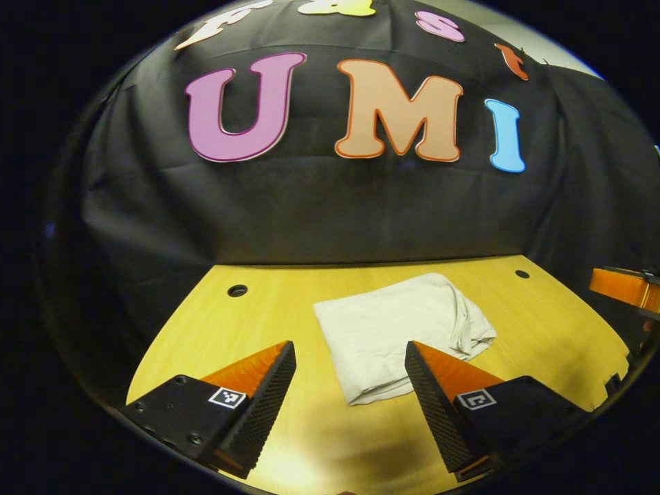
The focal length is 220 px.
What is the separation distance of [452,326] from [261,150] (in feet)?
1.772

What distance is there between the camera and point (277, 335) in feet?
1.199

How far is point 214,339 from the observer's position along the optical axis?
1.118ft

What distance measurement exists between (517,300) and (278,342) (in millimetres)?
564

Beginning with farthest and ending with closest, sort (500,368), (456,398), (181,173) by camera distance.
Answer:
(181,173) > (500,368) > (456,398)

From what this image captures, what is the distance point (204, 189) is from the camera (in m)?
0.451

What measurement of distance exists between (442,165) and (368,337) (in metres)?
0.483

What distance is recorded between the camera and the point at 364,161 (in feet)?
1.504

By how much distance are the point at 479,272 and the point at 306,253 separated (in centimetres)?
50.1

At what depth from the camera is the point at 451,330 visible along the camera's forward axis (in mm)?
310

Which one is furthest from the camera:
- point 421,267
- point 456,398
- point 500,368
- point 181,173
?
point 421,267

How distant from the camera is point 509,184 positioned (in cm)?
49.0

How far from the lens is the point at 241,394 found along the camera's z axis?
0.223ft

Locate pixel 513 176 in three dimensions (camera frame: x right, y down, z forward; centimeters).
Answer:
(56.7, -26.3, 47.5)

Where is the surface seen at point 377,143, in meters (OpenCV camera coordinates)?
(0.099, -0.267, 0.435)

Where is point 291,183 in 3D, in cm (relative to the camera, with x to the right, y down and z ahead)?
(-8.8, -16.1, 47.1)

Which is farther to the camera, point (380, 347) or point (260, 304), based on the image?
point (260, 304)

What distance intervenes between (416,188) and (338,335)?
421 millimetres

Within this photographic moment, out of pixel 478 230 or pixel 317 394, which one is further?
pixel 478 230

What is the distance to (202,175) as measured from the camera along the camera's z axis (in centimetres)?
43.2

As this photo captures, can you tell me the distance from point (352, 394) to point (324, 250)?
398 mm

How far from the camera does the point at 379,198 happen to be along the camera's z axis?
507 millimetres
